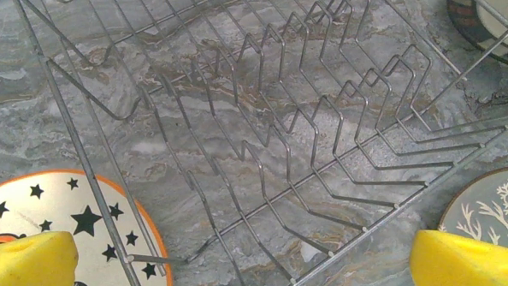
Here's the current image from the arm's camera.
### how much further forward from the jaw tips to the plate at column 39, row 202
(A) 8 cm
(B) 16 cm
(B) 16 cm

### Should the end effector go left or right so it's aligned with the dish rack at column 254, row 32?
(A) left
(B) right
(B) right

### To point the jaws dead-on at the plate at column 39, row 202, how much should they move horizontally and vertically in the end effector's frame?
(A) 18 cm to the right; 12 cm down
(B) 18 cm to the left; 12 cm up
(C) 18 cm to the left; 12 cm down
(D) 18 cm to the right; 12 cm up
(C) 18 cm to the left; 12 cm down

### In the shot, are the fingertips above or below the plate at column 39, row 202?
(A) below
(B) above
(A) below

